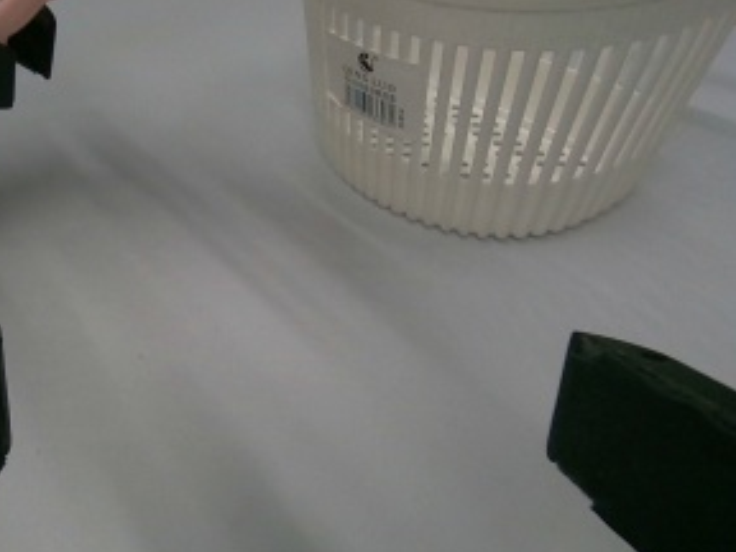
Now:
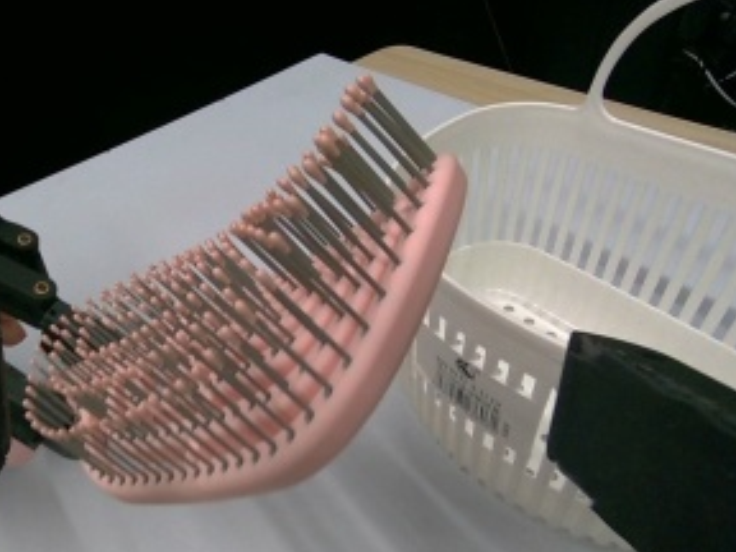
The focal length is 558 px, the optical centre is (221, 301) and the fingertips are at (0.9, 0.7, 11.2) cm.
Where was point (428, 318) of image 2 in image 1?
[334, 22]
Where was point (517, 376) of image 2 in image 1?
[406, 43]
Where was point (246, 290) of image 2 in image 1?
out of view
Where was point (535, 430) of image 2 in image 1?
[424, 103]
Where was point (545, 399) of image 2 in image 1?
[429, 57]
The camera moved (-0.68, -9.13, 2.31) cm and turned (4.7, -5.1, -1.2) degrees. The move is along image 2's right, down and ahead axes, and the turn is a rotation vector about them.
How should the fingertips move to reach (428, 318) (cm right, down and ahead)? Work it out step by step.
Match in image 1: (334, 22)
Lens distortion: small
Without the rotation = (334, 22) rotated by (-4.7, 5.1, 1.2) degrees = (387, 75)
Parallax in y = 75 - 318 = -243 px
Pixels from centre = 75 - 301 = -226 px
Depth = (focal length * move down - pixels from centre * move ahead) / parallax = (558 * (-9.13) - (-226) * 2.31) / (-243) = (-5094.54 - (-522.06)) / (-243) = -4572.48 / (-243) = 18.8 cm
Right of the camera = (x - centre x) * depth / focal length = (428 - 221) * 18.8 / 558 = 7.0 cm
Down from the camera = (y - centre y) * depth / focal length = (318 - 301) * 18.8 / 558 = 0.6 cm
From the fingertips = (right, down, depth) - fingertips = (7.0, 0.6, 18.8) - (0.9, 0.7, 11.2) = (6.1, -0.1, 7.6) cm
Is that point where the fingertips would close? no
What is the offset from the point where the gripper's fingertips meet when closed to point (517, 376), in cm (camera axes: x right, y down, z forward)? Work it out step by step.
Match in image 1: (406, 43)
Lens distortion: small
Without the rotation = (406, 43) rotated by (-4.7, 5.1, 1.2) degrees = (461, 93)
Parallax in y = 93 - 376 = -283 px
Pixels from centre = 93 - 301 = -208 px
Depth = (focal length * move down - pixels from centre * move ahead) / parallax = (558 * (-9.13) - (-208) * 2.31) / (-283) = (-5094.54 - (-480.48)) / (-283) = -4614.06 / (-283) = 16.3 cm
Right of the camera = (x - centre x) * depth / focal length = (517 - 221) * 16.3 / 558 = 8.6 cm
Down from the camera = (y - centre y) * depth / focal length = (376 - 301) * 16.3 / 558 = 2.2 cm
From the fingertips = (right, down, depth) - fingertips = (8.6, 2.2, 16.3) - (0.9, 0.7, 11.2) = (7.7, 1.5, 5.1) cm
Is that point where the fingertips would close? no
